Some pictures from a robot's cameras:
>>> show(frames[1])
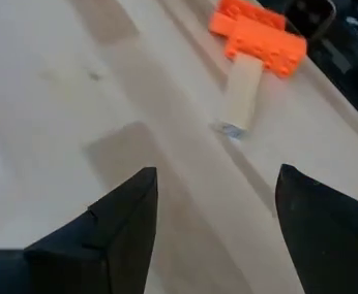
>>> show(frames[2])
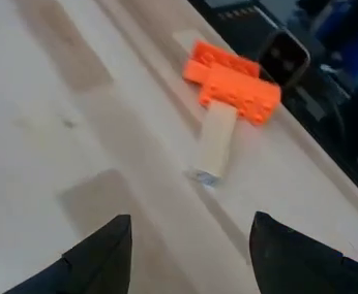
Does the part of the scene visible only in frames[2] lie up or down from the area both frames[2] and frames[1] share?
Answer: up
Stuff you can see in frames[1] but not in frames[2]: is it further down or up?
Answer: down
